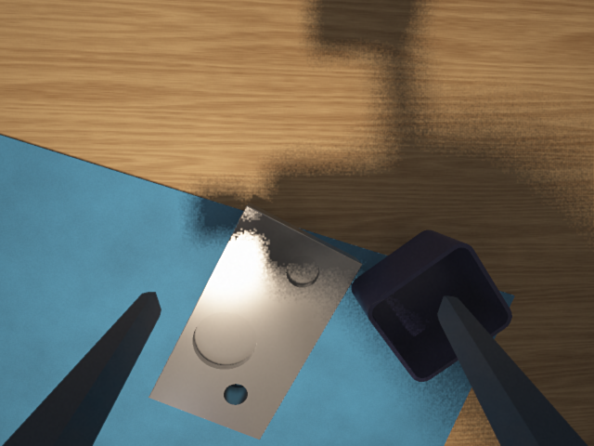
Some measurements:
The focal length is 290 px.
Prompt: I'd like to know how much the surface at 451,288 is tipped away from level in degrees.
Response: 0°

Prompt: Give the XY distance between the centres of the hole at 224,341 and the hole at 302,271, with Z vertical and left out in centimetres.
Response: 6 cm

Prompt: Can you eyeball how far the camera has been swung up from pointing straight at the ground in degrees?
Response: 11°

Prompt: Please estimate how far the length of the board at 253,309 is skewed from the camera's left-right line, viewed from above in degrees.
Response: 62°

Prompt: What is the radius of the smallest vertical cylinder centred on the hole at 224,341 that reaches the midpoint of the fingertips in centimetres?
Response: 7 cm

